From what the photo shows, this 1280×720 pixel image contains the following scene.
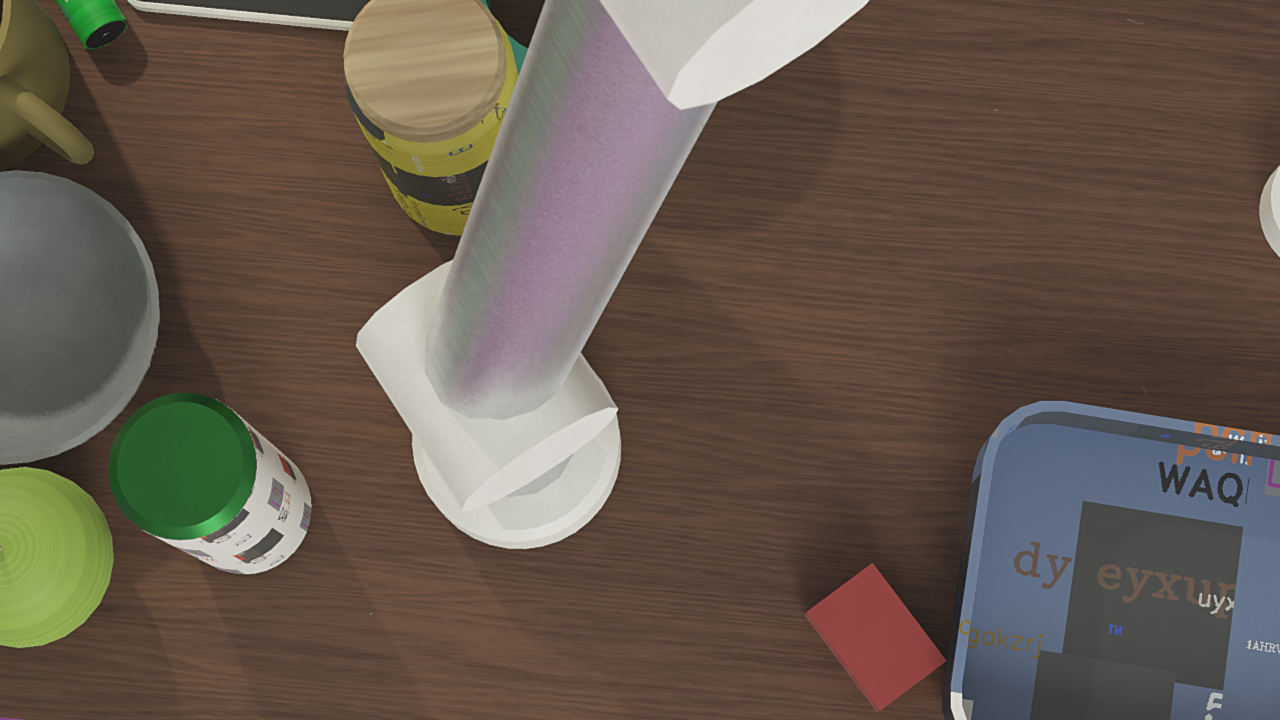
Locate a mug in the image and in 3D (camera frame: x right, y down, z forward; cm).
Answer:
(31, 80), at (-24.6, -11.3, 97.1)

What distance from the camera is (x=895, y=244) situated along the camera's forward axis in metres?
1.000

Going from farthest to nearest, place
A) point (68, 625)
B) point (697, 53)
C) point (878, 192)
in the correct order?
point (878, 192) > point (68, 625) > point (697, 53)

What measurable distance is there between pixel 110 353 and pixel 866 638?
1.084 feet

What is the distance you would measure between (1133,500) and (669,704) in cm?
20.5

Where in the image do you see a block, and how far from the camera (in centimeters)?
(875,637), 95.0 centimeters

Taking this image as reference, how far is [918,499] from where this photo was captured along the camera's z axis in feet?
3.215

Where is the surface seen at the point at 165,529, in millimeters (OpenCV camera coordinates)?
(-168, 60, 850)

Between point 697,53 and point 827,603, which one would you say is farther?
point 827,603

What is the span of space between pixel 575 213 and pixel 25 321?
44.4 cm

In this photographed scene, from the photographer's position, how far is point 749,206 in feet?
3.294

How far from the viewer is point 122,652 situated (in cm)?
97.6

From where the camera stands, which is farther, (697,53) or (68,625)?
(68,625)

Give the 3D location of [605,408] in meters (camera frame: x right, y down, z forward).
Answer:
(-0.012, 0.016, 0.803)

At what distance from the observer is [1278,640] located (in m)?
0.964

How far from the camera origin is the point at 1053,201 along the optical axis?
1002 millimetres

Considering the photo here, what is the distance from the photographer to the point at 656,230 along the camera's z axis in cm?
100.3

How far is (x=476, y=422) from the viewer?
2.591 feet

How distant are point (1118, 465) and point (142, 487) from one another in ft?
1.284
